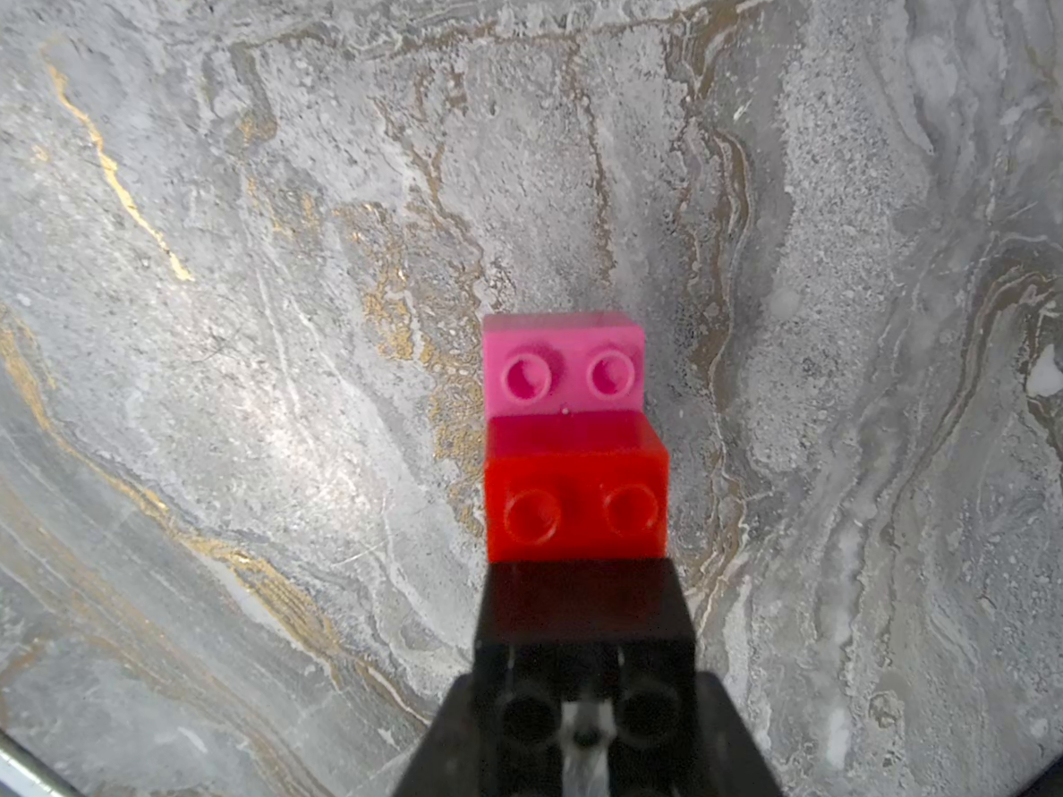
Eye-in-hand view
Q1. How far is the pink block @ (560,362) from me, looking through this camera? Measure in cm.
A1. 10.8 centimetres or so.

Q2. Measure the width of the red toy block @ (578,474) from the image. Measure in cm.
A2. I'd estimate 3.0 centimetres.

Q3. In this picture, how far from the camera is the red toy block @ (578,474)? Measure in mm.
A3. Maybe 98 millimetres.

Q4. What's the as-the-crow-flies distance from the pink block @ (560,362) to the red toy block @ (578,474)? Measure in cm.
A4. I get 2.0 centimetres.

